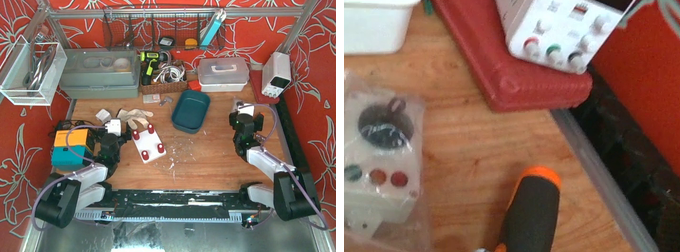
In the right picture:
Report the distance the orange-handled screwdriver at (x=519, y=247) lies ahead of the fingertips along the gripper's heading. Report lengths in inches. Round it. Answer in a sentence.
Along where the gripper points, the separation between its tips and the orange-handled screwdriver at (x=519, y=247) is 4 inches.
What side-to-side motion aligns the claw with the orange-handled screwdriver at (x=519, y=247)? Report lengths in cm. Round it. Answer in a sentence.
Relative to the jaws, the side-to-side position of the orange-handled screwdriver at (x=519, y=247) is 2 centimeters to the right.
